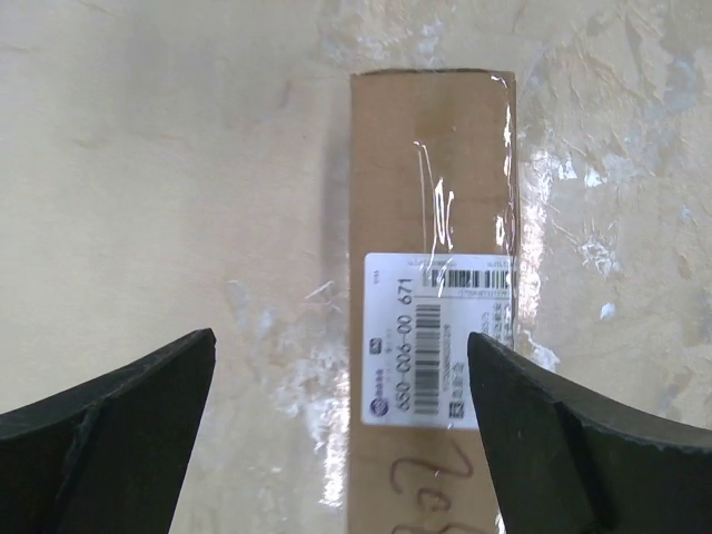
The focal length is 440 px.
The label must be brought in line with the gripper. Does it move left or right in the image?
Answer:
Left.
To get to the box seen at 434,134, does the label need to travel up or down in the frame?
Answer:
Up.
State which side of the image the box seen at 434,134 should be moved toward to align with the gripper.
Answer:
Left.
